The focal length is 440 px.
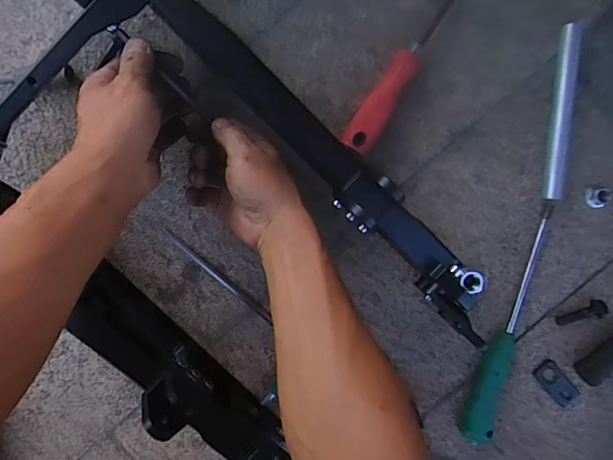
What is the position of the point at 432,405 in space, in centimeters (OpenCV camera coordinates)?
(13.4, 18.5, 46.8)

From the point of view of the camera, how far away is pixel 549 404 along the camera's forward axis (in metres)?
0.46

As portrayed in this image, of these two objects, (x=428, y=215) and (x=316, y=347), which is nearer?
(x=316, y=347)

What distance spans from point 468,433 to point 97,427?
1.261 ft

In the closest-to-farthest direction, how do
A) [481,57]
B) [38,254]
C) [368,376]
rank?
[38,254] → [368,376] → [481,57]

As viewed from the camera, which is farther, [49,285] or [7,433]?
[7,433]

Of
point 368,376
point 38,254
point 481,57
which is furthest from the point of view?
point 481,57

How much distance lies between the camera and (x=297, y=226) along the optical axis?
346mm

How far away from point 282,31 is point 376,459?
375 millimetres

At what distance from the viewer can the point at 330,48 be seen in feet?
1.42

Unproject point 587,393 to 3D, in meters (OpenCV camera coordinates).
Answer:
(0.287, 0.167, 0.452)

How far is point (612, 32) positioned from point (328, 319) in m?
0.39

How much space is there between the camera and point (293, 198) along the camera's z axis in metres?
0.35

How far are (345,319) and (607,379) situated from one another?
0.31 metres

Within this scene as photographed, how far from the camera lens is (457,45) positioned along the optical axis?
1.399ft

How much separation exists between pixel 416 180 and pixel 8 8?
426mm

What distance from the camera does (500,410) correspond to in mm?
459

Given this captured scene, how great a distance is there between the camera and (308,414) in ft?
0.97

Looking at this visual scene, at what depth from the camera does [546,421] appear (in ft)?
1.52

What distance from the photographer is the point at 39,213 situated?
262mm

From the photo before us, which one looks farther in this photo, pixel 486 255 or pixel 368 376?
pixel 486 255

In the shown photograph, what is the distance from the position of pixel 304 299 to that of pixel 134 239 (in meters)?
0.21

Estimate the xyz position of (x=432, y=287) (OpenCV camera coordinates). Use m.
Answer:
(0.106, 0.049, 0.373)
